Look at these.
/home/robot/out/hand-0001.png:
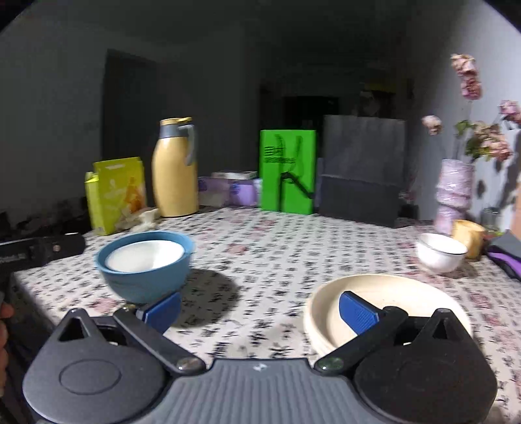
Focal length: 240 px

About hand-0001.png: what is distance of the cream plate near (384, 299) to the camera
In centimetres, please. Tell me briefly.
It's 30.8 cm away.
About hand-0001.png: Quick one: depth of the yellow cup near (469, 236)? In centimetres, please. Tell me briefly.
Looks like 42.5 cm.
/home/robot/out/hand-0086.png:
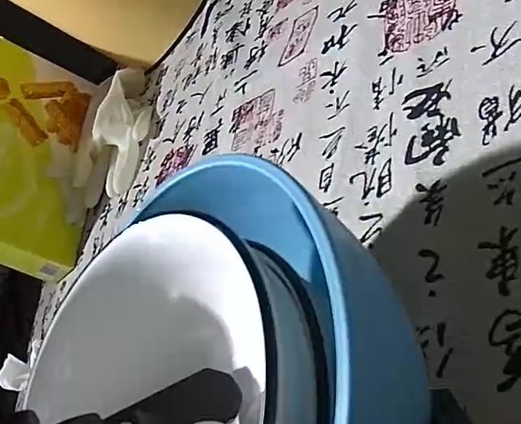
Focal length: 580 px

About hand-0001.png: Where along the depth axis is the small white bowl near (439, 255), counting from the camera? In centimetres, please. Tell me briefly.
36.1 cm.
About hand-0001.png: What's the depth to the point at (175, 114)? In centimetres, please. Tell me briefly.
The depth is 287.2 cm.
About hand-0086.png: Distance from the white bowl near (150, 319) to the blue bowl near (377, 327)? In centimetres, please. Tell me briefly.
Straight line: 9.6 cm.
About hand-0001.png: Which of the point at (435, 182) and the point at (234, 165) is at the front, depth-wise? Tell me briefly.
The point at (435, 182), it seems.
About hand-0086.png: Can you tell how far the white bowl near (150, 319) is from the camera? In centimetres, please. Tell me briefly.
Close to 18.7 cm.
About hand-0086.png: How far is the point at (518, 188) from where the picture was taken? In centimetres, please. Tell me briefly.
About 18.4 cm.
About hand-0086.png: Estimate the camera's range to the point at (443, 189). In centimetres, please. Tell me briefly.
Around 21.0 cm.
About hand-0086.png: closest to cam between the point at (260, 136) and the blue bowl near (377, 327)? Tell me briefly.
The blue bowl near (377, 327) is closest.
